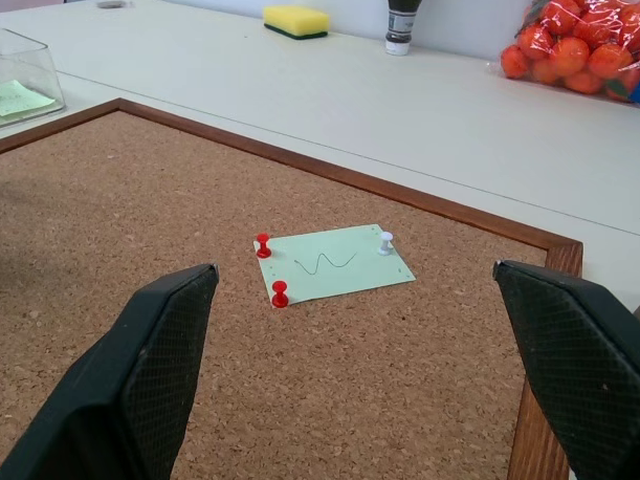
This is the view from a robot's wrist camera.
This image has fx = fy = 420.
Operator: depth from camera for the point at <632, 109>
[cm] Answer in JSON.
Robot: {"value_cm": 48.2}
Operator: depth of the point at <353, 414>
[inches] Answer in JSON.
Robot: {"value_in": 6.0}
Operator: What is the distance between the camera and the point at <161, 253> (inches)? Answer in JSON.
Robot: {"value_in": 8.5}
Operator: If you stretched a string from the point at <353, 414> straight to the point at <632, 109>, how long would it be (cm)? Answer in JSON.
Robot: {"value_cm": 53.3}
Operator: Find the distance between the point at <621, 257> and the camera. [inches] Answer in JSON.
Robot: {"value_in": 10.1}
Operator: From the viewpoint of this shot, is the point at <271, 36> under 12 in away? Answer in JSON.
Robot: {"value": false}
